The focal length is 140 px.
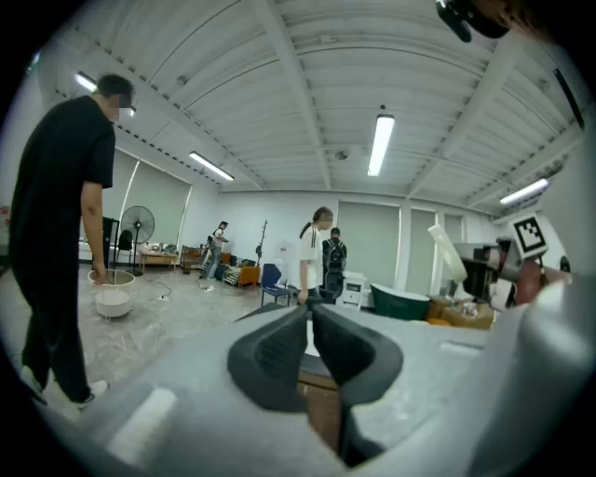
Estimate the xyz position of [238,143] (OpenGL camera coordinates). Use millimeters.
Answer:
(-1221, 1692, -2160)

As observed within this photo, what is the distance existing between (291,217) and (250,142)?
6.579 ft

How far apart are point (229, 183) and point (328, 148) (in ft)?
11.651

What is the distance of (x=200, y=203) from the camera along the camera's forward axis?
3.758 m

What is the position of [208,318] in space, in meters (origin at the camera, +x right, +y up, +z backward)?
(-1.340, -1.138, -1.543)

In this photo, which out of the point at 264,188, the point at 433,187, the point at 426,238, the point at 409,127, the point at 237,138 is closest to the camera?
the point at 409,127

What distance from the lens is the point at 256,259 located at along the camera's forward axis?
144.45 inches

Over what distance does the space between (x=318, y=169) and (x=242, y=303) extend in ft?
10.030

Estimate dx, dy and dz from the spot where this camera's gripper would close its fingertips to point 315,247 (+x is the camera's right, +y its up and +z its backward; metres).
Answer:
(0.079, -0.055, -1.161)

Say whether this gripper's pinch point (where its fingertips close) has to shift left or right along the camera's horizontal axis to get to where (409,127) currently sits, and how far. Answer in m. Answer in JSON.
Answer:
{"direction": "right", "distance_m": 1.364}

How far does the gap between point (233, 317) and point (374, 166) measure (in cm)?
309.7

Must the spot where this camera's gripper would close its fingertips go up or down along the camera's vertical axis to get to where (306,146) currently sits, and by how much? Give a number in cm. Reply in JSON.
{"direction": "up", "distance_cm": 152.1}

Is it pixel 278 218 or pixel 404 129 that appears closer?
pixel 404 129

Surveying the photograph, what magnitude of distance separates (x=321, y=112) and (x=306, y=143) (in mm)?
675

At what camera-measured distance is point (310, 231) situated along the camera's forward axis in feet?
4.280

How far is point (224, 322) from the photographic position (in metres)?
1.568

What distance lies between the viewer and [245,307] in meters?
2.149

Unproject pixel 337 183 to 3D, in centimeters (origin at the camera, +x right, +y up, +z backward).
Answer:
(76.4, 126.1, -322.6)

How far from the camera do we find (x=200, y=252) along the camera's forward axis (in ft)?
11.866

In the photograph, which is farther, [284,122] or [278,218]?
[278,218]

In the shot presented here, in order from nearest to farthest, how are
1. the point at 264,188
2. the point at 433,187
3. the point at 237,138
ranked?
the point at 237,138
the point at 433,187
the point at 264,188

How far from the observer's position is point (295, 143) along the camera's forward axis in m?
2.136

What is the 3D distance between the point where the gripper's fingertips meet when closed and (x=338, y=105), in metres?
2.066

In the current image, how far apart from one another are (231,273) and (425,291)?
15.028ft

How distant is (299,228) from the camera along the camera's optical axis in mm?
3526

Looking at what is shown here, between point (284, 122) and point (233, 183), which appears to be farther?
point (233, 183)

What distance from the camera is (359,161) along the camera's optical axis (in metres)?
2.341
